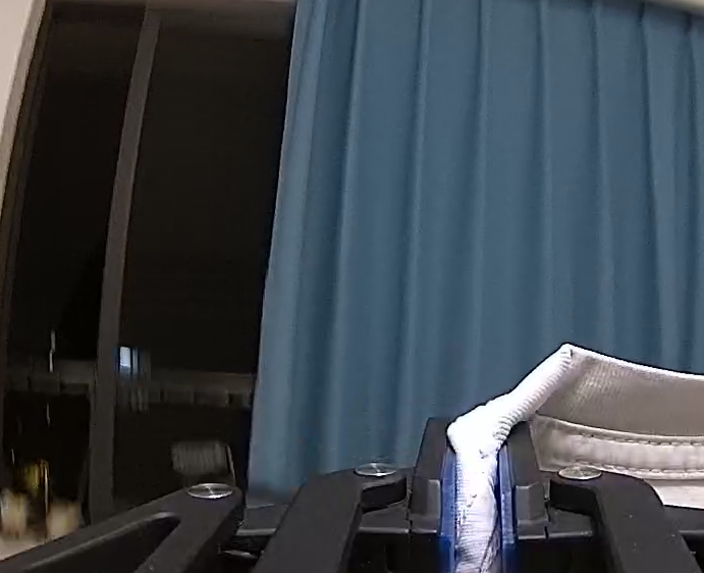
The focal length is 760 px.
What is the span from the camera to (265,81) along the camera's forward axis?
6.336 ft

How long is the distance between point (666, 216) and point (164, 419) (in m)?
1.370

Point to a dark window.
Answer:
(130, 267)

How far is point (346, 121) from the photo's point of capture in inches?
70.05

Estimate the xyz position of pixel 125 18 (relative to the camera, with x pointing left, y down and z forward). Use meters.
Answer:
(0.635, -0.710, 1.926)

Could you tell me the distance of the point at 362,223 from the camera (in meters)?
1.751

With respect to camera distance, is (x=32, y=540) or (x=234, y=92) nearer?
(x=32, y=540)

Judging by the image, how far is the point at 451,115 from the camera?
183.0 cm

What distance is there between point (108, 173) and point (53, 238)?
21.4 cm

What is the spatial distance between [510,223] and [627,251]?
32.1cm

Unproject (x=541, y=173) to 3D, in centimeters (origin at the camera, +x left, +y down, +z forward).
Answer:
(-47.0, -28.2, 185.0)

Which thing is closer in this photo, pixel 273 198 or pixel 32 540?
pixel 32 540

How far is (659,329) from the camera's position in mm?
1827

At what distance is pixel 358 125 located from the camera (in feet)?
5.843

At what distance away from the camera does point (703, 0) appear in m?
1.905

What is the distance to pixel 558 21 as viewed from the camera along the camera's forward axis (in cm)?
192.5

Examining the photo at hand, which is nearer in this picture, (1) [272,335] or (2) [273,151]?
(1) [272,335]

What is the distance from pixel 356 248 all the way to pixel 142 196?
0.567 metres
